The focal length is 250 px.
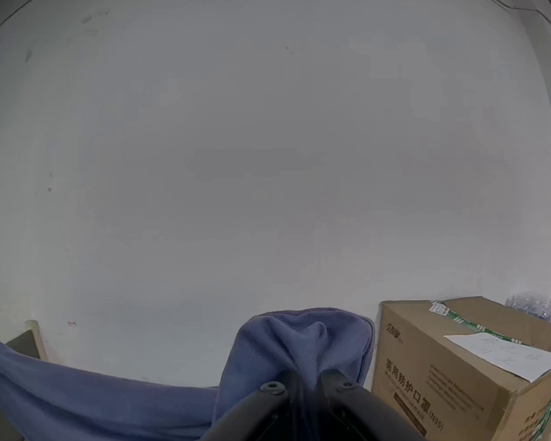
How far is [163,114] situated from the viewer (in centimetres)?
83.7

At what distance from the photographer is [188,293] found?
834 mm

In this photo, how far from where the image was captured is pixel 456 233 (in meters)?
0.892

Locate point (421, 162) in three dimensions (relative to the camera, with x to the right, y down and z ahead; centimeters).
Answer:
(57.2, -25.5, 88.3)

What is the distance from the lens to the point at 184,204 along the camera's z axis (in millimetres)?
838

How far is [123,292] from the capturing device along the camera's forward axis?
0.817 m

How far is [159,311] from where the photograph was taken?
825mm

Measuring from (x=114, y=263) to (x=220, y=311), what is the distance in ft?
1.457

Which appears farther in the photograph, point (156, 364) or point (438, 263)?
point (438, 263)

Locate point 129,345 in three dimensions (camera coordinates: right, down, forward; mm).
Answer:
(-597, 455, 809)

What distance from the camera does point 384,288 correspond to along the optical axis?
0.876 m

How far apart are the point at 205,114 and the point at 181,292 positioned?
62.9cm

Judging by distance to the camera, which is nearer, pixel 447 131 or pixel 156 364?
pixel 156 364

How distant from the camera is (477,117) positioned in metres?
0.894

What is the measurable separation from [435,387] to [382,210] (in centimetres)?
63.2

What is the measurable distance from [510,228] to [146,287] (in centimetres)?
169.6

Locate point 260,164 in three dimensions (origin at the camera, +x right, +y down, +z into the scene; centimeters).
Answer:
(-5.5, -19.1, 85.3)

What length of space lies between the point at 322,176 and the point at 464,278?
79.7cm

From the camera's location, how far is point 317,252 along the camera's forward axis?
2.838ft

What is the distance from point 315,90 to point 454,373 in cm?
98.1
